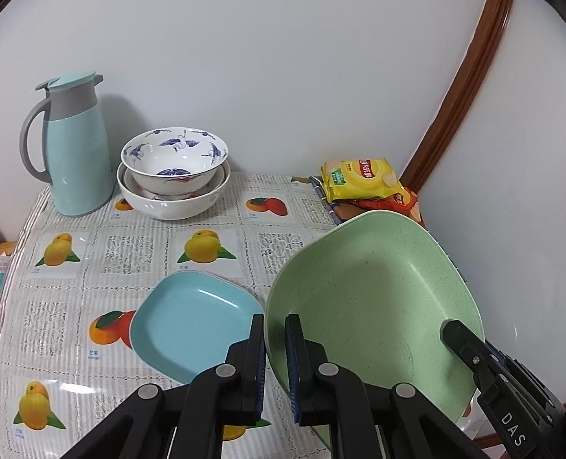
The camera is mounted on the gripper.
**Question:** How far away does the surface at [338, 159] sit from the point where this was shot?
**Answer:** 62.9 centimeters

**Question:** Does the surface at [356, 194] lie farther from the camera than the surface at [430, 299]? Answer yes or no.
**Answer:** Yes

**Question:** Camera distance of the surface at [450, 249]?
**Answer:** 61.5 centimeters

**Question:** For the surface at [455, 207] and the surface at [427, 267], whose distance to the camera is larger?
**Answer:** The surface at [455, 207]

